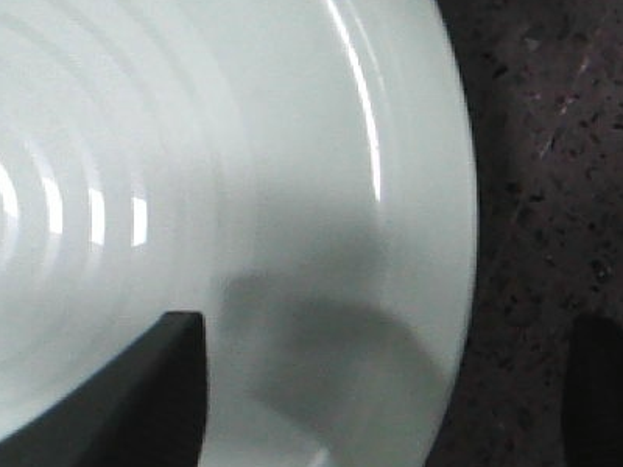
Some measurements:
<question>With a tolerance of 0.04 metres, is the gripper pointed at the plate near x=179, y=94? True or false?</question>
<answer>false</answer>
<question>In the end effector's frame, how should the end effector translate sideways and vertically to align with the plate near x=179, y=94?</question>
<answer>left 3.7 centimetres and up 3.5 centimetres</answer>
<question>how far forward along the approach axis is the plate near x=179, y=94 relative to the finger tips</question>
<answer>3.3 centimetres</answer>
